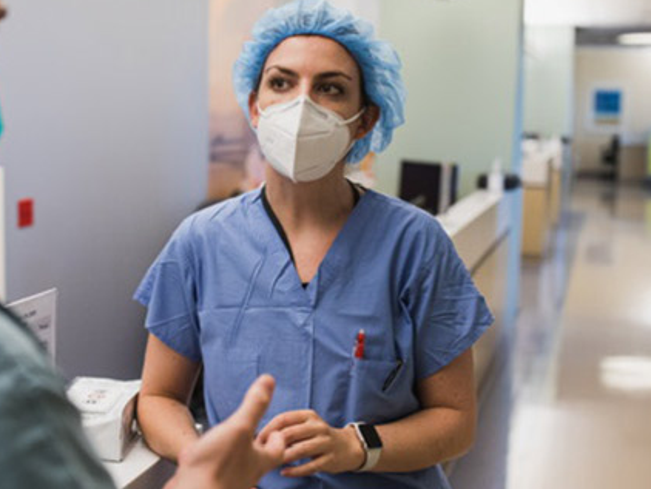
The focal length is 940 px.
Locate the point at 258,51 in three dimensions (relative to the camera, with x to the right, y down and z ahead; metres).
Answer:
(-0.12, -0.36, 1.74)

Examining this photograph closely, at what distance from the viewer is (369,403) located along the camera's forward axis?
149cm

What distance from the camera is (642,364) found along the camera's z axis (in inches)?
234

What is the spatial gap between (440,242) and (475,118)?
16.0 ft

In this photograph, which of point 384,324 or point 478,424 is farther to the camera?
point 478,424

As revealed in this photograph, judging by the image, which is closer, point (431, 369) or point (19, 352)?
point (19, 352)

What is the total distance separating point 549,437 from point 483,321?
3.31 meters

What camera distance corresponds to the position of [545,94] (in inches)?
535

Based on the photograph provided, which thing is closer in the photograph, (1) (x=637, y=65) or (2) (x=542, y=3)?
(2) (x=542, y=3)

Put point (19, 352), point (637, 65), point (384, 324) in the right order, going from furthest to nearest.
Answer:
point (637, 65)
point (384, 324)
point (19, 352)

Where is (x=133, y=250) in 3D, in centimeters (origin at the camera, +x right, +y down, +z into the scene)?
(-102, 3, 500)

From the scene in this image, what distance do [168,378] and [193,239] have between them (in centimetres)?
24

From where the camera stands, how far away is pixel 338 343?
149 centimetres

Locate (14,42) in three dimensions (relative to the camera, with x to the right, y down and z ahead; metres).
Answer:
(-1.28, -0.83, 3.82)

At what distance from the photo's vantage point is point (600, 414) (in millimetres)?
5015

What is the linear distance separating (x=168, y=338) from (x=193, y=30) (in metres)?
4.17

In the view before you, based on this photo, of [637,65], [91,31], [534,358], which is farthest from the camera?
[637,65]

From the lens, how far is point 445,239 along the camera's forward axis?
1.59 m

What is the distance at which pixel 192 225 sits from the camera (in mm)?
1607

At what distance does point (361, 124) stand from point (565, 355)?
469 centimetres

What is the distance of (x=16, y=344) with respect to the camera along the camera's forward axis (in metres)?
0.62

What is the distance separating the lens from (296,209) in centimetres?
164

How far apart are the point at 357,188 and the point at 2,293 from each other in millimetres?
2366
